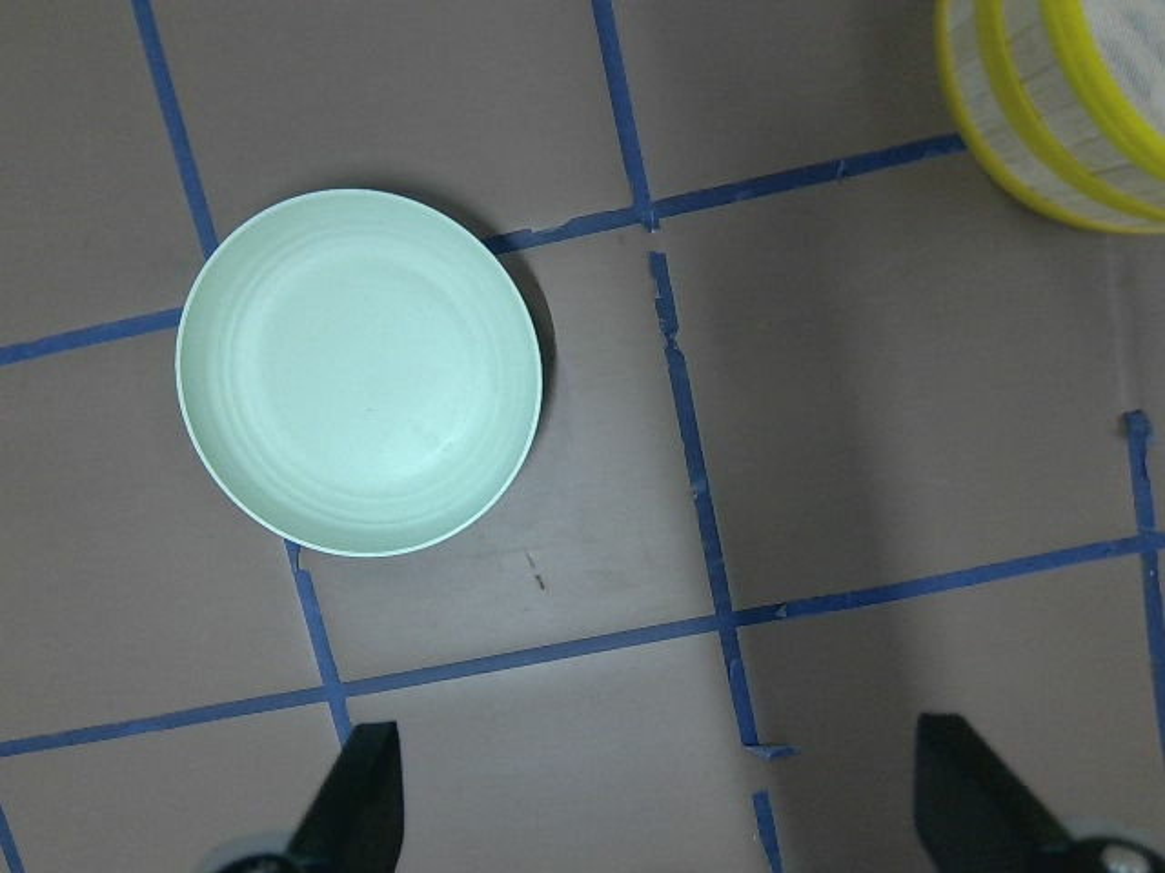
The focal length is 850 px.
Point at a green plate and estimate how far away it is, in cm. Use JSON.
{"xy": [357, 362], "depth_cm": 47.7}
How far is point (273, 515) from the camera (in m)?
0.48
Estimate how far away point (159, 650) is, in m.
0.53
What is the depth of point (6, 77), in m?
0.45
